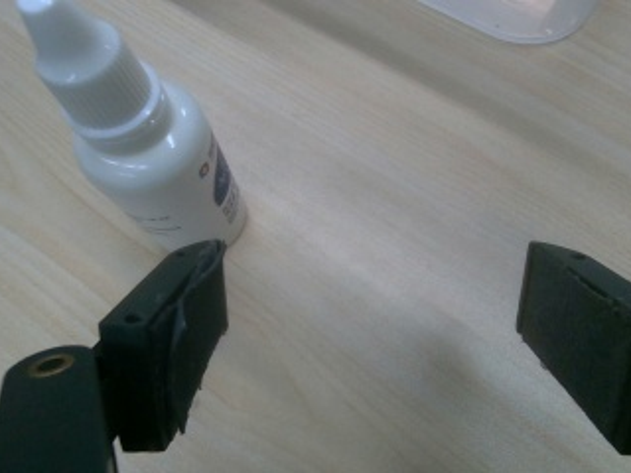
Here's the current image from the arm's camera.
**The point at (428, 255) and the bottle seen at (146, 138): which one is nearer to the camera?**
bottle seen at (146, 138)

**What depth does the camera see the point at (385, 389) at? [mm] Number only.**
125

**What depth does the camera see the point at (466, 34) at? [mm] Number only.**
167

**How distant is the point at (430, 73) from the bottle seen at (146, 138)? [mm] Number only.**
115

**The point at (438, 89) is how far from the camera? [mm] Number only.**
159

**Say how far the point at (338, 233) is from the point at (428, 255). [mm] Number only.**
30

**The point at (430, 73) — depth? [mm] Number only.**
161

